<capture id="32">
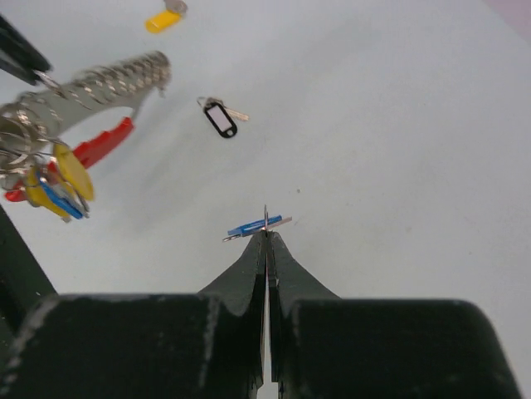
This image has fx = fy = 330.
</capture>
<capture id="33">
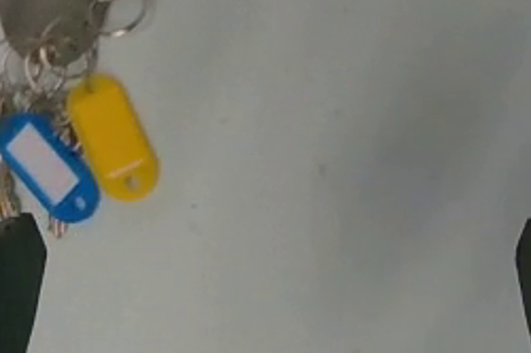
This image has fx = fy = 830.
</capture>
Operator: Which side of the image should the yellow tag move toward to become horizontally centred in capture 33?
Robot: right
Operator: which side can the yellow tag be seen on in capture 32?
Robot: left
